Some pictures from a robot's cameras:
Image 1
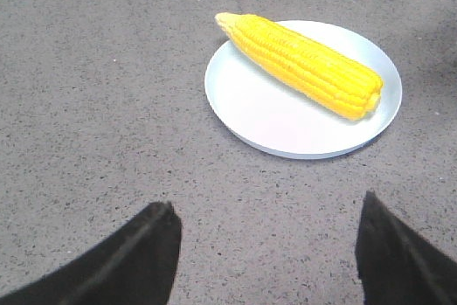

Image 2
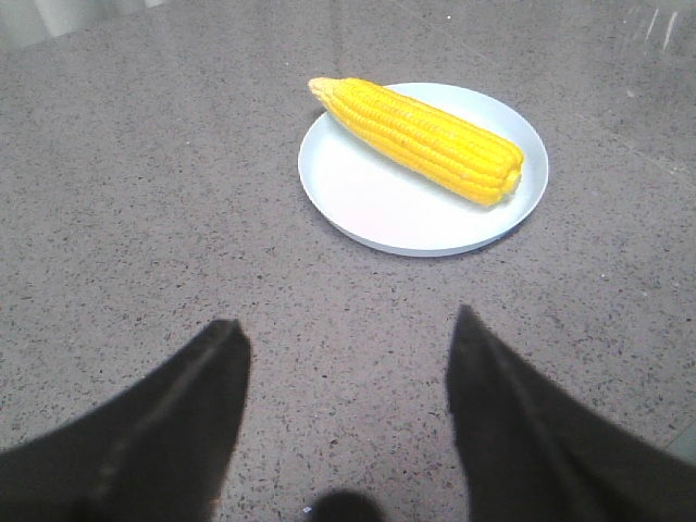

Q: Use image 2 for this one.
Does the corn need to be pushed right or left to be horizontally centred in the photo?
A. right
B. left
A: B
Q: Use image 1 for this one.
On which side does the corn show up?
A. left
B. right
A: B
